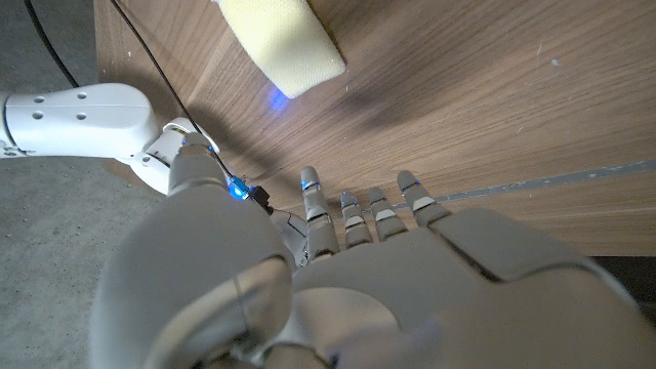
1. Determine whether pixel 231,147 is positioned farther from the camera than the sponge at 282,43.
yep
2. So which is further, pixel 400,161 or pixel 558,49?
pixel 400,161
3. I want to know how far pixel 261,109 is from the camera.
12.1in
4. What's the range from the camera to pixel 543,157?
10.2in
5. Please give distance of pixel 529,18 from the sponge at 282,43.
7.3in
